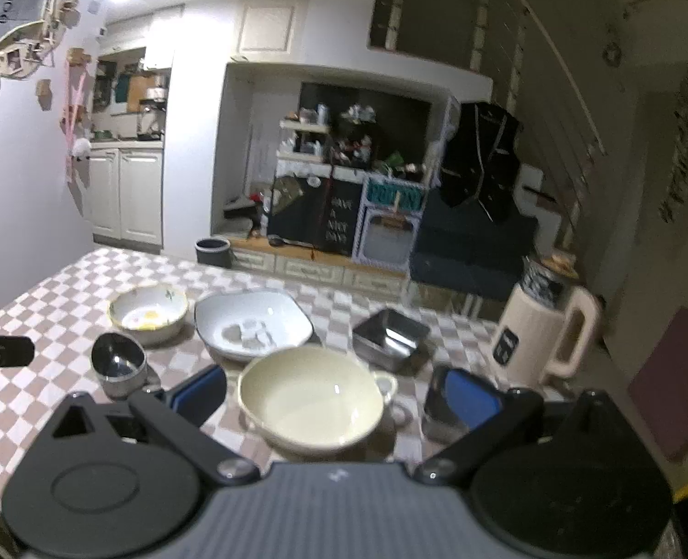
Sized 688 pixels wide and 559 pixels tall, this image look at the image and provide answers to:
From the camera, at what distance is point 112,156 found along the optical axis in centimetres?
211.7

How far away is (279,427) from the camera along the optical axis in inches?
14.78

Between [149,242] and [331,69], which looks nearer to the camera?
[331,69]

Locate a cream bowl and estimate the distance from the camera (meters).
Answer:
[312, 400], 0.429 meters

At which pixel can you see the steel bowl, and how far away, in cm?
[118,363], 40.0 cm

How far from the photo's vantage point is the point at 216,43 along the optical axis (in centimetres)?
172.8

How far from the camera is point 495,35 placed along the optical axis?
1570 millimetres

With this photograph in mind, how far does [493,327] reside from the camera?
69.3 centimetres

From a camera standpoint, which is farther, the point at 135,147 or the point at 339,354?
the point at 135,147

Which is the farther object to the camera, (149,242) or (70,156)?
(149,242)

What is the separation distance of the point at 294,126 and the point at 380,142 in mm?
604

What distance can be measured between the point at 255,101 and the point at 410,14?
52.25 inches

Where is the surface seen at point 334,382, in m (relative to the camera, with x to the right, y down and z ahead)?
(-0.013, 0.142, 0.456)

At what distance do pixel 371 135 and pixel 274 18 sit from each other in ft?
3.39

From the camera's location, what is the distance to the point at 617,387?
177.4cm

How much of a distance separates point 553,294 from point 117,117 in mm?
3498

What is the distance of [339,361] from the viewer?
1.484 ft

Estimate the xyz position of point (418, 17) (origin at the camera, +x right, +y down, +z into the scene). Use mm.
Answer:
(462, -1604, 1601)

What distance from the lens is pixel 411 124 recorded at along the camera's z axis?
223.6 centimetres

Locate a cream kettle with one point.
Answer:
[542,331]
